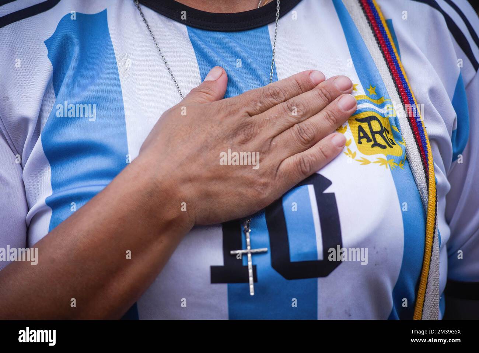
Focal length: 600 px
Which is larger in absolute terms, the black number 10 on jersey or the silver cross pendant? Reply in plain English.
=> The black number 10 on jersey is bigger in reality.
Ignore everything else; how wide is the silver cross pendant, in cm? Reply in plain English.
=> It's about 2.7 cm across.
